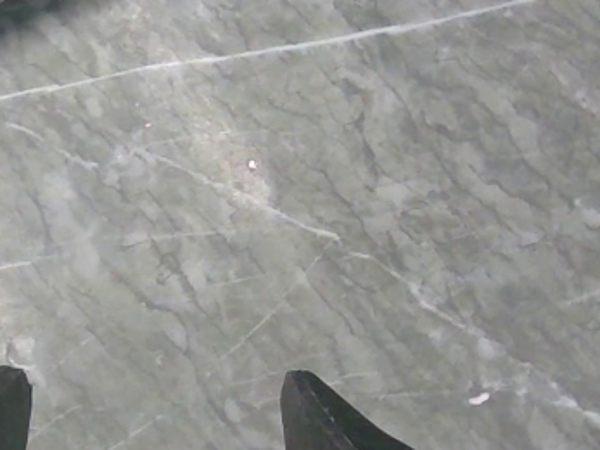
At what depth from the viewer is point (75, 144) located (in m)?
0.319

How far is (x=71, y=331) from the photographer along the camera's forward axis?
30.1 cm

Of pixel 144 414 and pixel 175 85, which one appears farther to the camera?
pixel 175 85

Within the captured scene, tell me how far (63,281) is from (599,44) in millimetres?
239

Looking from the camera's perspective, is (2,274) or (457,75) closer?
(2,274)

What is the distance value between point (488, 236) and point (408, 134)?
0.052 meters

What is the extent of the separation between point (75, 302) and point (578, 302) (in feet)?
0.658

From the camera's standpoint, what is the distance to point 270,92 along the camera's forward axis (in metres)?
0.325

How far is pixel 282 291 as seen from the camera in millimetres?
307

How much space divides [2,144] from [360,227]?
0.158m

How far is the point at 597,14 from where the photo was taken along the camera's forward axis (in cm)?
33.4

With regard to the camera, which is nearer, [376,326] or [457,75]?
[376,326]

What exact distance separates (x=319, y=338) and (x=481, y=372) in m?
0.064

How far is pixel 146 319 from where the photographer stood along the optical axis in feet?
0.995

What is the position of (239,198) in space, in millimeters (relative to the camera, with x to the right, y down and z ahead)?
(-26, -11, 315)

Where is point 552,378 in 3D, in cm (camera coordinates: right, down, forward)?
(9.5, 6.0, 30.3)

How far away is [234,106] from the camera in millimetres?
323

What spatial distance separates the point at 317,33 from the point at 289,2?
1.9 centimetres

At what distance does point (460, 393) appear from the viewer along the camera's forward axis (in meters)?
0.301

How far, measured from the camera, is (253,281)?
1.010 feet

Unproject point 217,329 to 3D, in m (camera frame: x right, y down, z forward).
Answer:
(-0.034, 0.043, 0.303)
